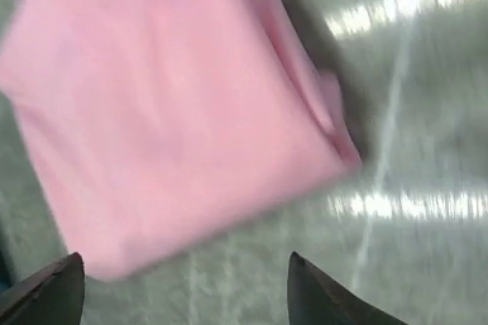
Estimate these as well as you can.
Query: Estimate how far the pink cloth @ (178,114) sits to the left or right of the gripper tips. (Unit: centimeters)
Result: Left 0.6cm
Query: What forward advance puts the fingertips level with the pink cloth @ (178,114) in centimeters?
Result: About 10.0cm
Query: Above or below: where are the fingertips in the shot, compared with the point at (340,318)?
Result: Above
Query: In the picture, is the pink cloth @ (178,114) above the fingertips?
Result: Yes
